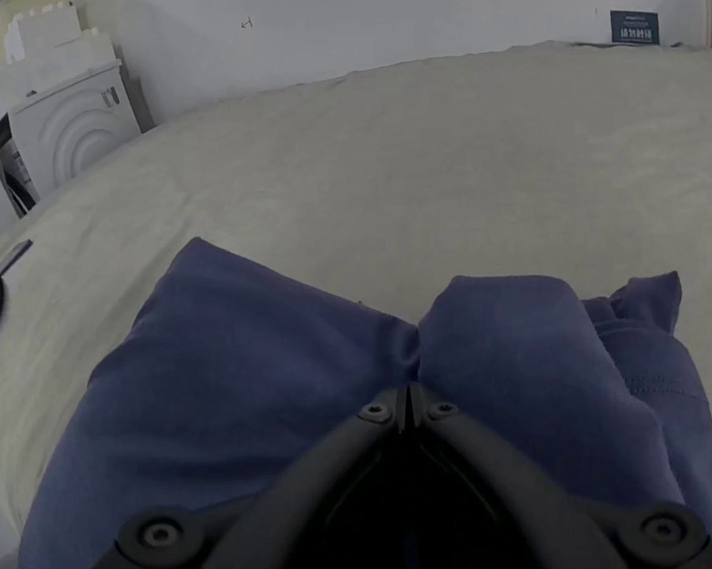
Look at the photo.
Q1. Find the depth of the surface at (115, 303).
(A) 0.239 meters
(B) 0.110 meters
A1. A

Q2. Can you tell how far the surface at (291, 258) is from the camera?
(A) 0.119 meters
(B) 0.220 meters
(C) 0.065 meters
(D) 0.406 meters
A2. B

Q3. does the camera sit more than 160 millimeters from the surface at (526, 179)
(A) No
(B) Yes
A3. B

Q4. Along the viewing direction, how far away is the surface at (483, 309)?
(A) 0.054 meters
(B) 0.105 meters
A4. B

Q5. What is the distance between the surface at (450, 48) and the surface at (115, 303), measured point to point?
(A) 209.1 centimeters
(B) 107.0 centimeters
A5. B

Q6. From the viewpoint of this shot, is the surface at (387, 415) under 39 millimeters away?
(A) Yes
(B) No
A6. B

